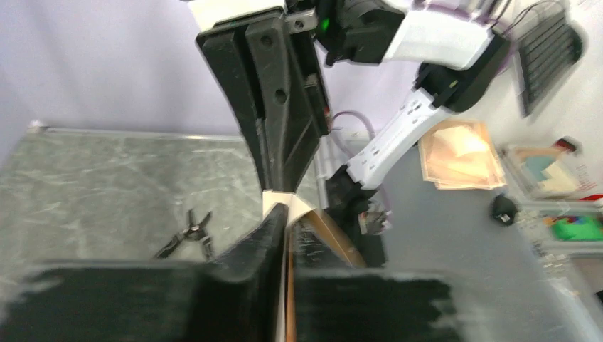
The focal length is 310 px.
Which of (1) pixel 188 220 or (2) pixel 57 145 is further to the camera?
(2) pixel 57 145

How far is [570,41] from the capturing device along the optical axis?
0.766 metres

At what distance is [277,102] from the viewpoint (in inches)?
7.74

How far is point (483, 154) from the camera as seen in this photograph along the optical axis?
89.1cm

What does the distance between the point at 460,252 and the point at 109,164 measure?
0.837m

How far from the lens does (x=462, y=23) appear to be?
1.224 ft

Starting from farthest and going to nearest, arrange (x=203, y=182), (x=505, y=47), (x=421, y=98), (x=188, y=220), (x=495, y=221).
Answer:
(x=495, y=221) > (x=203, y=182) > (x=188, y=220) > (x=421, y=98) > (x=505, y=47)

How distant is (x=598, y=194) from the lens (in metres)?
1.291

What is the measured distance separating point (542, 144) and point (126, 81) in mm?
1637

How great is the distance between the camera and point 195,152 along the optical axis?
774mm

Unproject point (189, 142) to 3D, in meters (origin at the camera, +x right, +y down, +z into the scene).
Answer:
(-0.287, -0.078, 0.791)

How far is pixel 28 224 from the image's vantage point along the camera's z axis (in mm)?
595

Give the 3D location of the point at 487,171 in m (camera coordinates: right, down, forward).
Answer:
(0.523, -0.004, 0.854)

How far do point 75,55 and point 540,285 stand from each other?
114.0 centimetres

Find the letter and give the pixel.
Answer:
(313, 214)

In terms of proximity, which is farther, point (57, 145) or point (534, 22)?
point (57, 145)

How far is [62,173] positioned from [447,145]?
99.6 cm

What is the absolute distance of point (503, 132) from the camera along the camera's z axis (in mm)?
1256
